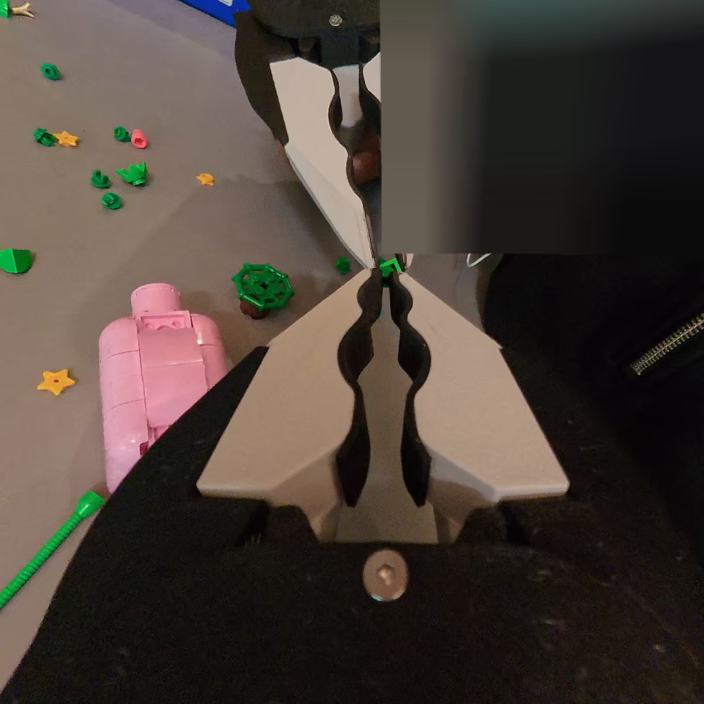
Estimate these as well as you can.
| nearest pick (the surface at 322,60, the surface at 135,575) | surface at 135,575 |
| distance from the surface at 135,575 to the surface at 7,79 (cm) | 28.5 |
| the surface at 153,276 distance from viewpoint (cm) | 19.5 |
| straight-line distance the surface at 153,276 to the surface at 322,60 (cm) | 13.1 |
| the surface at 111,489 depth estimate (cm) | 14.0 |
